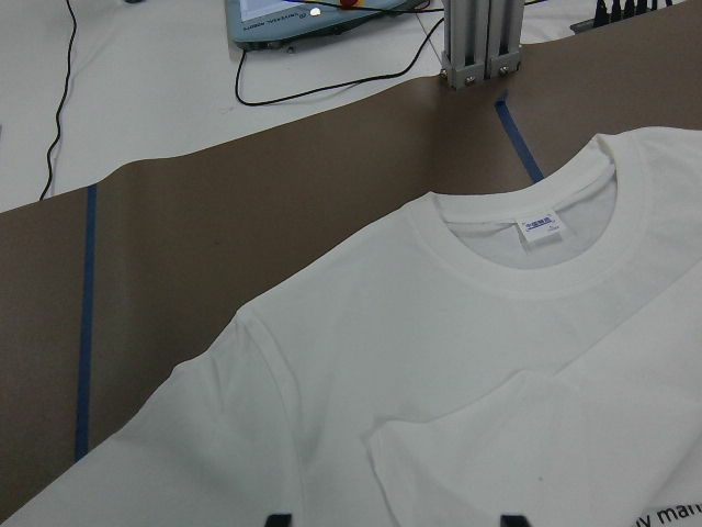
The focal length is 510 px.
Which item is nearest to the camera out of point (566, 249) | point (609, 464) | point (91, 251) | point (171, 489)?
point (609, 464)

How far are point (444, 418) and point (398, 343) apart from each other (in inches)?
2.45

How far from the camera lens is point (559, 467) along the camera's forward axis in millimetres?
302

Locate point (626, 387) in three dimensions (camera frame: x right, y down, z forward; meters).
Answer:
(0.174, 0.079, 0.321)

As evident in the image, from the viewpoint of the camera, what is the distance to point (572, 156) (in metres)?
0.425

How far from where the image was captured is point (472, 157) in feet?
1.452

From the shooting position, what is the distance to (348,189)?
0.450m

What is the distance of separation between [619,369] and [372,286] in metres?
0.179

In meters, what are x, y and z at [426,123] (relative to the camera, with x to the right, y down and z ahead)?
(0.068, -0.128, 0.470)

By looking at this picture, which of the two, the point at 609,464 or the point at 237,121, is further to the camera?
the point at 237,121

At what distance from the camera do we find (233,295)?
0.417 m

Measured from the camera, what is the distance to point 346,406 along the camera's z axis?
0.354 metres

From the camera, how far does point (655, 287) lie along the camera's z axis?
0.357m

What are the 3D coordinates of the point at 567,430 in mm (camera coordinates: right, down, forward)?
(132, 104, 311)

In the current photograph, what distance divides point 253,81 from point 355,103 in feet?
0.873

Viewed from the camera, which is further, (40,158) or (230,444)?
(40,158)

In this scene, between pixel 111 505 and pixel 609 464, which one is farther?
pixel 111 505

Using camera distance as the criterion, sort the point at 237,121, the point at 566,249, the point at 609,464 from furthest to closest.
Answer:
the point at 237,121 → the point at 566,249 → the point at 609,464

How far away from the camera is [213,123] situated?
0.679 meters

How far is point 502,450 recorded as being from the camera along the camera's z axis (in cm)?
31.8

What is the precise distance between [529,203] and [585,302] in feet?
0.303

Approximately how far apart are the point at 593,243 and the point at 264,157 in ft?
0.977

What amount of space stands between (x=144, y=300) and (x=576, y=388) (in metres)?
0.340
